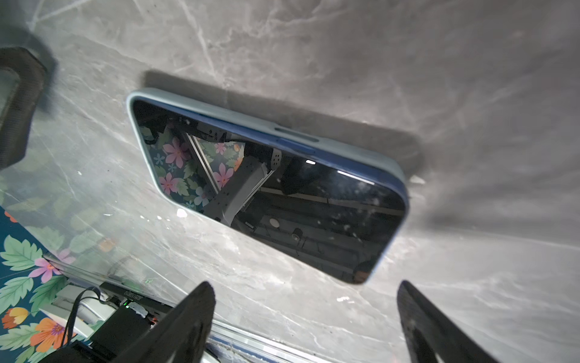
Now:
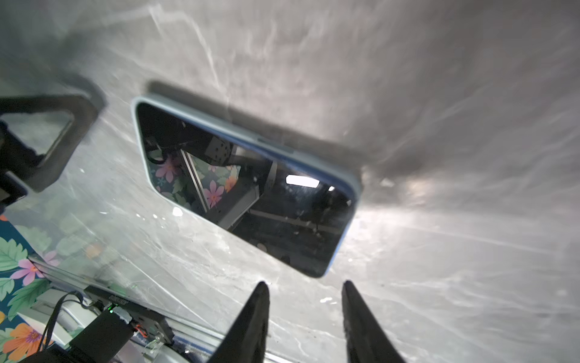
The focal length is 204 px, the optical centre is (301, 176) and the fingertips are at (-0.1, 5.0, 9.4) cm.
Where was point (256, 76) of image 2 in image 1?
[258, 60]
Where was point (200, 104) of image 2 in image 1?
[195, 95]
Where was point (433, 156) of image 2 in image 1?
[479, 146]
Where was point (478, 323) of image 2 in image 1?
[513, 325]
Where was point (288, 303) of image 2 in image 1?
[302, 301]
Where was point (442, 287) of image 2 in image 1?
[475, 289]
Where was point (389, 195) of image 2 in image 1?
[420, 193]
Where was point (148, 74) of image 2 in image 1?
[134, 65]
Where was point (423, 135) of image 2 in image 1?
[468, 123]
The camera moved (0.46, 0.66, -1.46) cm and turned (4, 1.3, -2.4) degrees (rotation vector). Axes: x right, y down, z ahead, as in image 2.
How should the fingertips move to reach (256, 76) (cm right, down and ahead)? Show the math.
In image 1: (258, 60)
Lens distortion: small
With the camera's turn undone = (258, 60) rotated by (-4, -1.3, 2.4) degrees = (259, 76)
Parallax in x = 259 − 256 = 3 px, too small to triangulate
Depth ≈ 10.2 cm
Right of the camera ≈ -2.3 cm
Down from the camera ≈ -4.7 cm
From the fingertips = (right, down, depth) − fingertips = (-2.3, -4.7, 10.2) − (-0.1, 5.0, 9.4) = (-2.2, -9.7, 0.8) cm
Between the fingers? no
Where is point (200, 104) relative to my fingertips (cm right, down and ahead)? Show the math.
In image 1: (195, 95)
Lens distortion: small
With the camera's turn undone = (195, 95) rotated by (-4, -1.3, 2.4) degrees = (195, 106)
Parallax in x = 195 − 200 = -5 px, too small to triangulate
Depth ≈ 12.0 cm
Right of the camera ≈ -6.0 cm
Down from the camera ≈ -4.0 cm
From the fingertips = (right, down, depth) − fingertips = (-6.0, -4.0, 12.0) − (-0.1, 5.0, 9.4) = (-5.9, -9.0, 2.6) cm
Between the fingers? no
